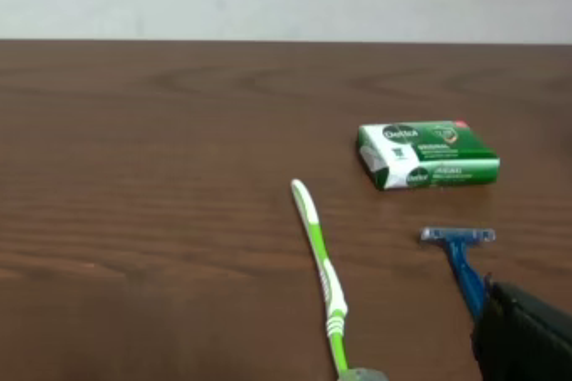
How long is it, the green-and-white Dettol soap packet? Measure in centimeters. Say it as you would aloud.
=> Nine centimetres
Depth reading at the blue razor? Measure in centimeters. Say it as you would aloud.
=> Thirty-four centimetres
